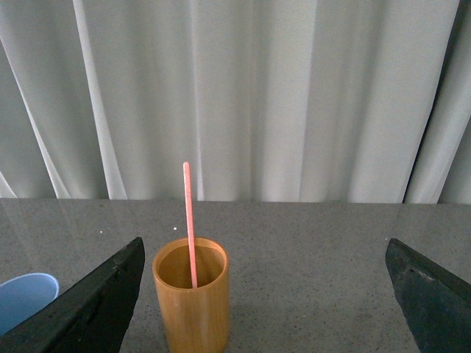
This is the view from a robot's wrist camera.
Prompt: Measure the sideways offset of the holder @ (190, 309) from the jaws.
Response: Just about 54mm left.

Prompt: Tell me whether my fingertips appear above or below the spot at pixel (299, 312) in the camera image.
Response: In the camera image, the fingertips are above the spot at pixel (299, 312).

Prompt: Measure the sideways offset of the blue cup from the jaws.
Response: Just about 246mm left.

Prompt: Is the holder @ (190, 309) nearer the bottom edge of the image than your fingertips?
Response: Yes.

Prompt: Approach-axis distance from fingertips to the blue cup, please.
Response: About 139mm.

